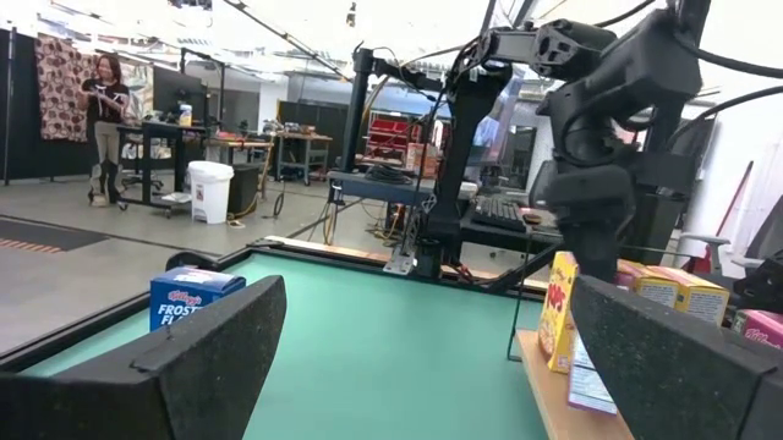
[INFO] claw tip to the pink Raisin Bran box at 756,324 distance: 0.355 m
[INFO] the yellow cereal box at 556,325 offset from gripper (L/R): right by 0.174 m
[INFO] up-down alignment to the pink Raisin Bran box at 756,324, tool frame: down by 0.129 m
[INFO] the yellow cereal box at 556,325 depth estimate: 0.453 m
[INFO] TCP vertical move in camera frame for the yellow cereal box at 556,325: down
